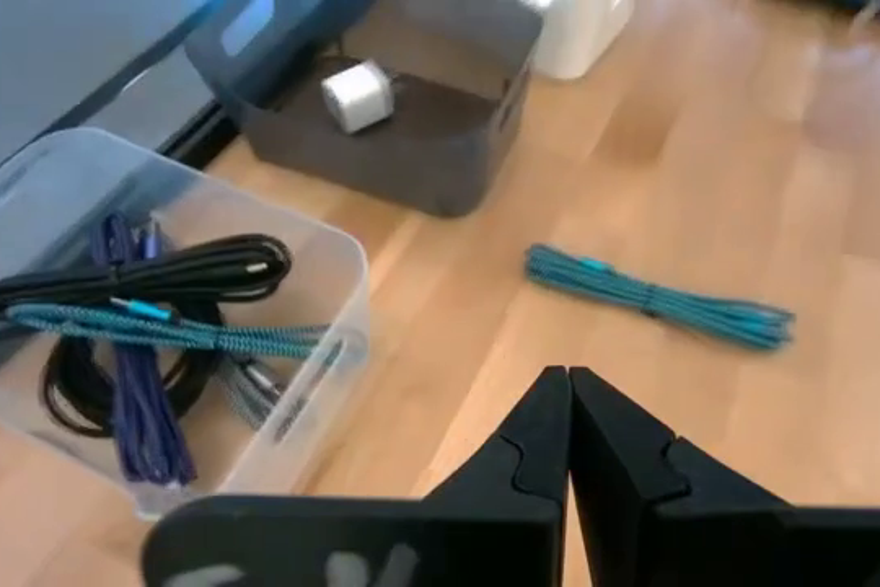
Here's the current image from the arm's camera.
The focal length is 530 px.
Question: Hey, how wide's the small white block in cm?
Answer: 4.9 cm

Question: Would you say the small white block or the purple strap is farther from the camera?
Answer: the small white block

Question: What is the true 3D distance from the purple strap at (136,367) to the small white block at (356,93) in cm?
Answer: 22.2 cm

